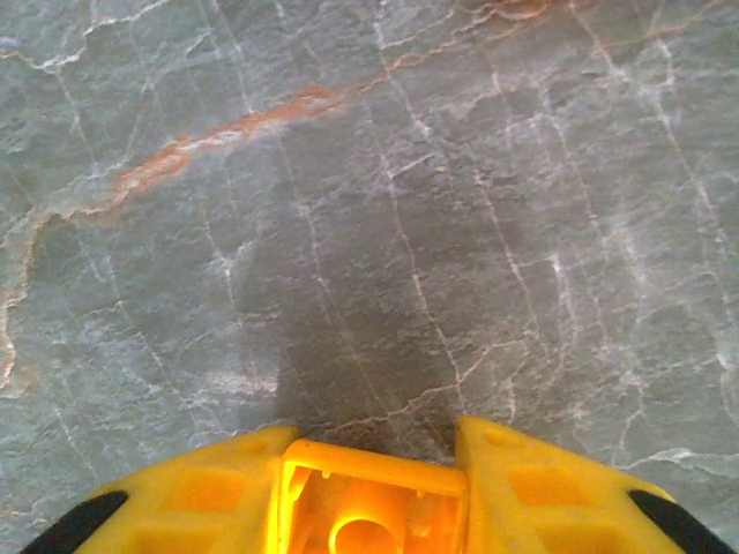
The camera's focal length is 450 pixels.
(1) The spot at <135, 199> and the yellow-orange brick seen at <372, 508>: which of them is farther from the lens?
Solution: The spot at <135, 199>
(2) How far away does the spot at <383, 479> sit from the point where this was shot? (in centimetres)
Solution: 7.7 centimetres
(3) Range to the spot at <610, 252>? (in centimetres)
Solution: 8.4 centimetres
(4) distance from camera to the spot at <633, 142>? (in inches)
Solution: 3.2 inches
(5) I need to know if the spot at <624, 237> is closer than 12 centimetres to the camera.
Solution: Yes
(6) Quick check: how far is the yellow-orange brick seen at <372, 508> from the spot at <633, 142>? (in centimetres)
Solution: 8.0 centimetres
